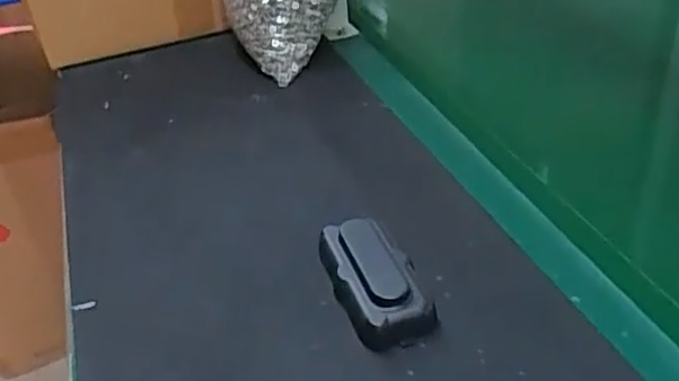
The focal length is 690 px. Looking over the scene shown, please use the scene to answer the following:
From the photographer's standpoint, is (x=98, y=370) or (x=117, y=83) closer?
(x=98, y=370)

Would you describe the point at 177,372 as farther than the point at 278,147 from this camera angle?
No

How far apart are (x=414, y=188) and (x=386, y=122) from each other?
0.11 m

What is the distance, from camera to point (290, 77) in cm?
73.5

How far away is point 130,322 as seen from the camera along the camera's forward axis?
0.46m

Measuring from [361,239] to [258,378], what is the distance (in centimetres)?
11.6

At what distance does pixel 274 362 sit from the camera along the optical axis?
422mm

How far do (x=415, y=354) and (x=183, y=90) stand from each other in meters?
0.44

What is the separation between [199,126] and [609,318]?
0.43 m

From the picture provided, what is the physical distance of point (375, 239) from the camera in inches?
18.32

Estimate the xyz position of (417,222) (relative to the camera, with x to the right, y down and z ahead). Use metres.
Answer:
(0.059, 0.024, 0.517)

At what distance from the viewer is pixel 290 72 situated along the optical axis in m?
0.73

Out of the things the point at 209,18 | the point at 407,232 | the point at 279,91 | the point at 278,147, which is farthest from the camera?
the point at 209,18

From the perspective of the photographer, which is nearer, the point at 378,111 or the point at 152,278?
the point at 152,278

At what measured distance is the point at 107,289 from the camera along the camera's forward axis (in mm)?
489

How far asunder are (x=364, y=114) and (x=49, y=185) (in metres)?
0.71

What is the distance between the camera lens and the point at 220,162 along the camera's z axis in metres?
0.65

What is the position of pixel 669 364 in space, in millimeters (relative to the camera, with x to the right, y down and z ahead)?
(193, 102, 405)

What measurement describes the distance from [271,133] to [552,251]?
0.30 meters

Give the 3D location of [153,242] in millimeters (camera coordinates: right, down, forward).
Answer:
(-147, 42, 547)

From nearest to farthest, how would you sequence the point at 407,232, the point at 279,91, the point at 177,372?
the point at 177,372
the point at 407,232
the point at 279,91

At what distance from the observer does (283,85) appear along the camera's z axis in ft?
2.43

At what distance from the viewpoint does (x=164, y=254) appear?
53.1 cm
